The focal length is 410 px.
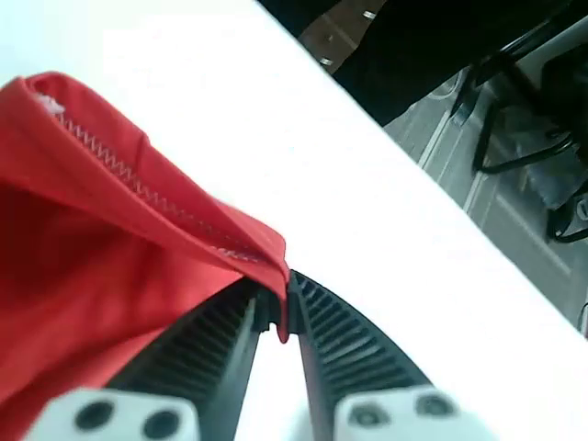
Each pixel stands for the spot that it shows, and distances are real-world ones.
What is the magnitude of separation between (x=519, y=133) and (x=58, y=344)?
184.5 centimetres

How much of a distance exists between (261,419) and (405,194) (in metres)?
0.165

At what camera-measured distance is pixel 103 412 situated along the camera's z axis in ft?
0.239

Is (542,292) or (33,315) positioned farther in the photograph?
(542,292)

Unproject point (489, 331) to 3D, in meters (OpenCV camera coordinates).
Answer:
(0.122, 0.073, 0.276)

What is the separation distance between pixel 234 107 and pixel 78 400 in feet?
0.608

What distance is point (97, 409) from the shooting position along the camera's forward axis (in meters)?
0.073

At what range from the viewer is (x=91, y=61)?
0.656 ft

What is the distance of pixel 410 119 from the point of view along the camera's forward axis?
1.362m

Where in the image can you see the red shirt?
[175,220]

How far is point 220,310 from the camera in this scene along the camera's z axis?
0.109m

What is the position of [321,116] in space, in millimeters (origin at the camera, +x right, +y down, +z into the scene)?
(11, -66, 262)

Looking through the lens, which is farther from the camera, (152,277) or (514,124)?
(514,124)

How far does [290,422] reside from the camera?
7.63 inches

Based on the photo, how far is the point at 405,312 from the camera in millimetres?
247

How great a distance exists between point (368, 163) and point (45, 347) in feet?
0.654

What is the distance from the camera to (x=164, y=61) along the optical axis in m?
0.219

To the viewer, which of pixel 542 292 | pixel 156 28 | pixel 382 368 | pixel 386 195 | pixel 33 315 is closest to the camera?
pixel 382 368
